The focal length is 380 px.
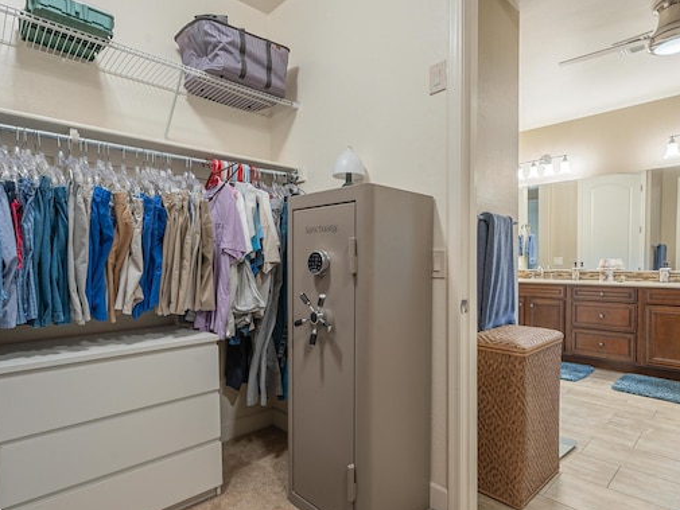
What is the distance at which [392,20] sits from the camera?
179 centimetres

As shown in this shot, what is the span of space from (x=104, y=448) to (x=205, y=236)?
94 cm

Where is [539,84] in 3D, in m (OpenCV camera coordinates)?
(1.76, -1.52, 3.35)

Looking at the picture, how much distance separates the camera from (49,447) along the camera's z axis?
4.34ft

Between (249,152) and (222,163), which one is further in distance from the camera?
(249,152)

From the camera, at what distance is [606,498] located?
1.73 m

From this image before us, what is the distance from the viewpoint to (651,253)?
3.66 metres

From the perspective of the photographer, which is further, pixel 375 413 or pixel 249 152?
pixel 249 152

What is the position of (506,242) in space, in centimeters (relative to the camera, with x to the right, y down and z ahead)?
(94, -7, 215)

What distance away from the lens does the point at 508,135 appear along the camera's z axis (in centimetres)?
240

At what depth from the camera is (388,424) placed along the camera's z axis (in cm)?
144

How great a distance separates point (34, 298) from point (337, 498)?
136 centimetres

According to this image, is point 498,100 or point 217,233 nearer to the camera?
point 217,233

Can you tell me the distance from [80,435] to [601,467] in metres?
2.43

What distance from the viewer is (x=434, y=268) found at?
1.64m

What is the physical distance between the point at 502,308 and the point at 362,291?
1.11 metres

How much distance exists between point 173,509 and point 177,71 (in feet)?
7.19

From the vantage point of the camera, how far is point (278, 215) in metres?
2.09

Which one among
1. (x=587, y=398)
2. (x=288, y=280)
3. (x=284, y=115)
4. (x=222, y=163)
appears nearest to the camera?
(x=288, y=280)

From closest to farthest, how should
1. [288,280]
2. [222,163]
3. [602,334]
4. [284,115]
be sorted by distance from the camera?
[288,280] → [222,163] → [284,115] → [602,334]

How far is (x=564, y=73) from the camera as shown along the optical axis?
3140 mm

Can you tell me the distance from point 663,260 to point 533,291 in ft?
3.75

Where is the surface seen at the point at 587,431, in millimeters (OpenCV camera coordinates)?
(1552, 1105, 2386)
